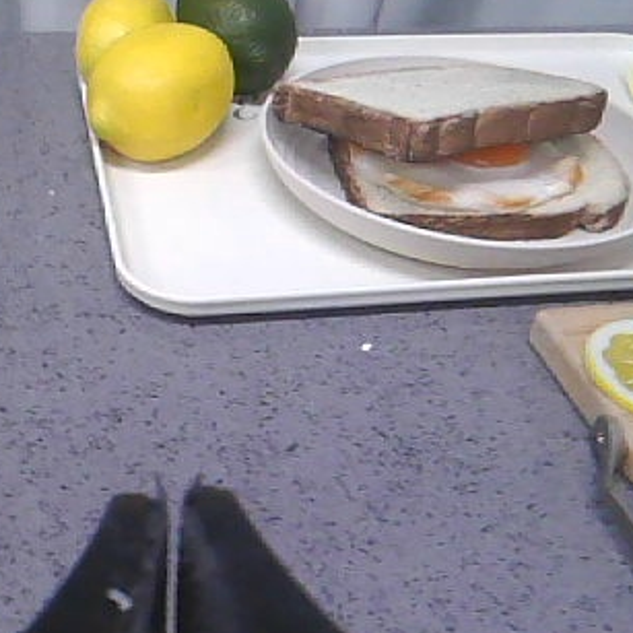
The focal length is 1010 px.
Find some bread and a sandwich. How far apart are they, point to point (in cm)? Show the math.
Bread: pixel (403, 108), depth ≈ 44.5 cm
Sandwich: pixel (448, 145), depth ≈ 43.2 cm
Offset across the image ≈ 2.5 cm
Depth offset = 44.5 - 43.2 = 1.3 cm
Total distance = √(offset across the image² + depth offset²) = √(2.5² + 1.3²) = 2.8 cm
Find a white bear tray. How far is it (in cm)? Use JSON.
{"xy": [211, 238], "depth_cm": 46.5}
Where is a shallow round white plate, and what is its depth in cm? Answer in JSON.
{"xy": [471, 254], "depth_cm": 42.7}
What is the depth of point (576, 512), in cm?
34.1
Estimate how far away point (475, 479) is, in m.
0.351
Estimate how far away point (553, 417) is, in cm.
37.9
